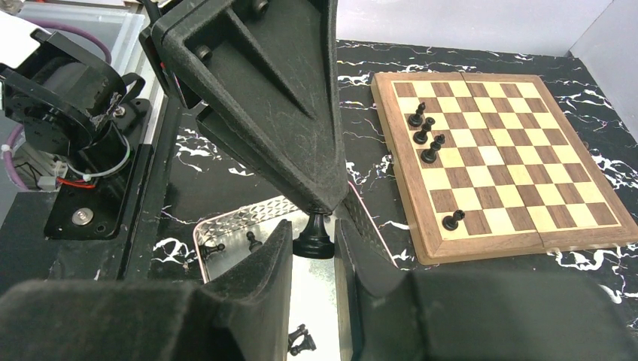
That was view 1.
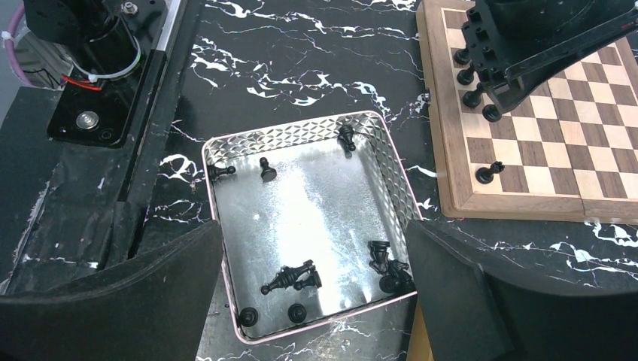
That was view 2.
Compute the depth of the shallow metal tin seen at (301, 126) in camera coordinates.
12.3 inches or so.
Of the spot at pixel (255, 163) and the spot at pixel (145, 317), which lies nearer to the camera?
The spot at pixel (145, 317) sits closer.
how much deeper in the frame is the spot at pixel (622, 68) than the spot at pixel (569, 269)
Looks like 3.1 inches.
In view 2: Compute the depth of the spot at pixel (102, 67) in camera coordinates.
Approximately 12.6 inches.
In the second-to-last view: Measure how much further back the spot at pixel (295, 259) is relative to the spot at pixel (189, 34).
9.7 inches farther.
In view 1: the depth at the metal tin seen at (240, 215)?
Somewhere near 13.1 inches.
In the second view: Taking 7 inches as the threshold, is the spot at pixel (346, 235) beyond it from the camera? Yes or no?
Yes
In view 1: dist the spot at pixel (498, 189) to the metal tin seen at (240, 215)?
It comes to 12.4 inches.
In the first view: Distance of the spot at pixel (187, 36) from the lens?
Approximately 4.1 inches.
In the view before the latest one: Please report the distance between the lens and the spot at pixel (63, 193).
I'd estimate 14.1 inches.
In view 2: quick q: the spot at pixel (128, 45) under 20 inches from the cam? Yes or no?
Yes
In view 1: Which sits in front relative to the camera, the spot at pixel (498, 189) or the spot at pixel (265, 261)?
The closer one is the spot at pixel (265, 261).
